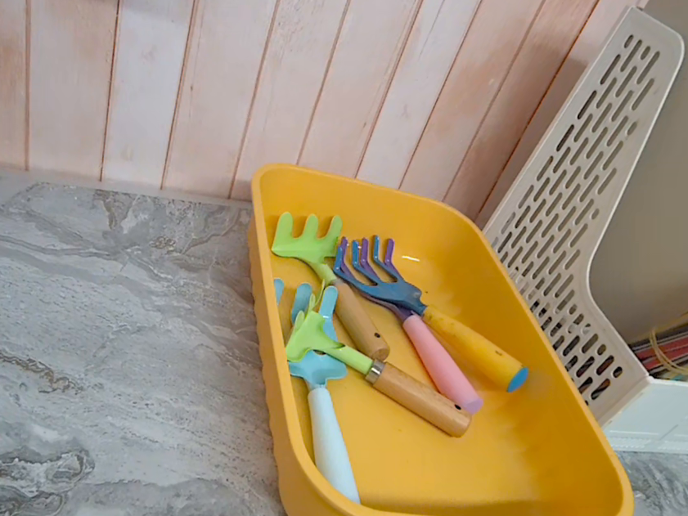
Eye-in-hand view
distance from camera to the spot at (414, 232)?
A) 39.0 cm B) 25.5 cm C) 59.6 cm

C

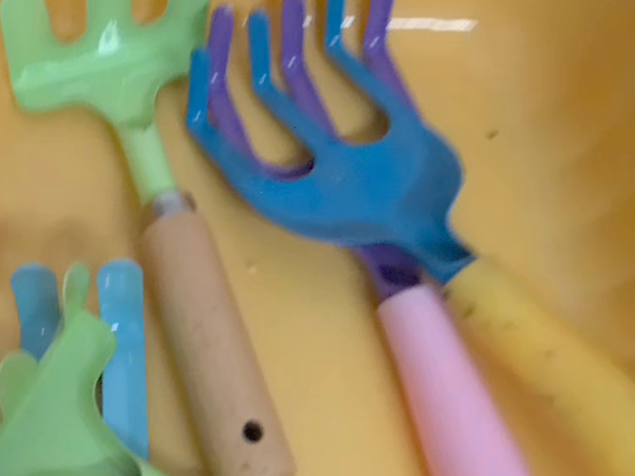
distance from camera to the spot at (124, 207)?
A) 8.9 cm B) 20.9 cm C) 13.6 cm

B

